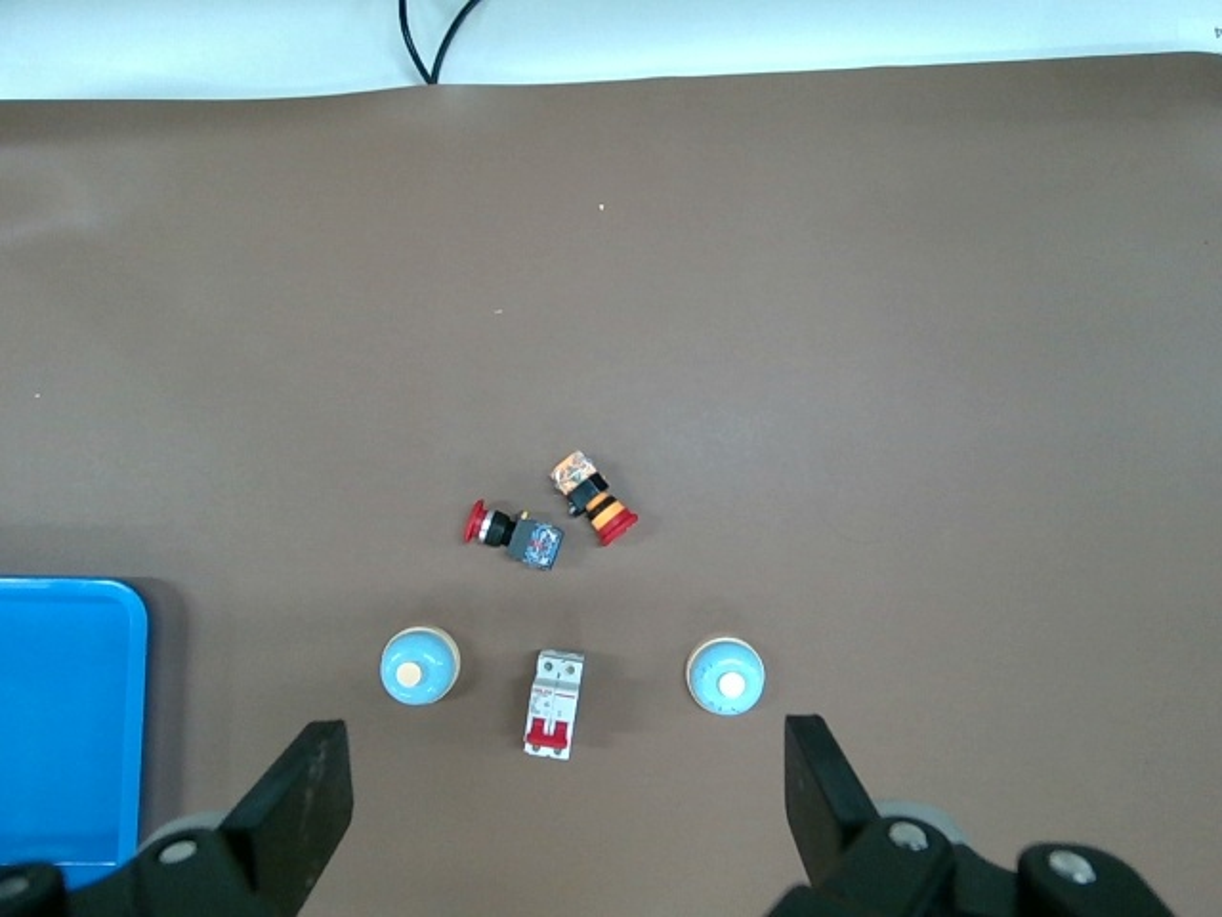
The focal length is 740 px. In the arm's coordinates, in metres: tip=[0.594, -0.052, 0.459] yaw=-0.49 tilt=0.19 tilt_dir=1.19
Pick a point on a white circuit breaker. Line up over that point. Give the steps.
White circuit breaker: at (558, 669)
Going straight down, the gripper lands at: (609, 569)
Offset right in the picture ~ -0.041 m
Offset up in the picture ~ -0.075 m
Picture right, in the arm's axes = (cos(yaw), sin(yaw)) = (cos(-0.49), sin(-0.49)) = (0.882, -0.471)
Picture up, in the arm's axes = (-sin(yaw), cos(yaw)) = (0.471, 0.882)
Move = offset right * picture right + offset up * picture up = -0.041 * (0.882, -0.471) + (-0.075) * (0.471, 0.882) = (-0.071, -0.047) m
New position = tip + move = (0.594, -0.052) + (-0.071, -0.047) = (0.523, -0.099) m
Length of the move = sqrt((-0.071)**2 + (-0.047)**2) = 0.085 m
Lined up to begin with (within 0.02 m)? 0.085 >= 0.02, so no
